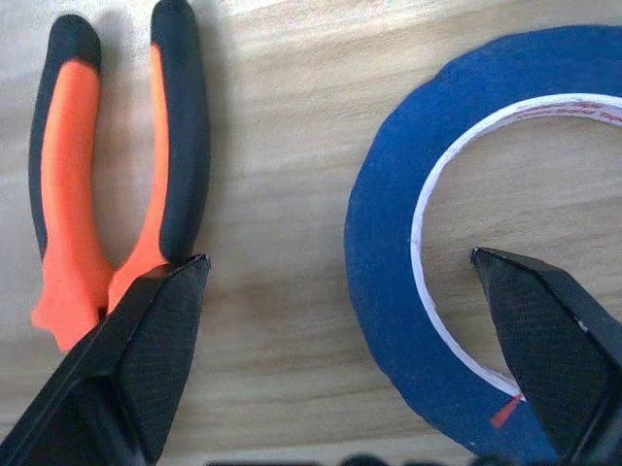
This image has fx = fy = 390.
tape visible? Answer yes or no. Yes
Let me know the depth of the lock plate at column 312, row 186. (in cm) No lock plate in view
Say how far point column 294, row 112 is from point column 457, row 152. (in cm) 4.7 cm
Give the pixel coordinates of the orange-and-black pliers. column 72, row 165
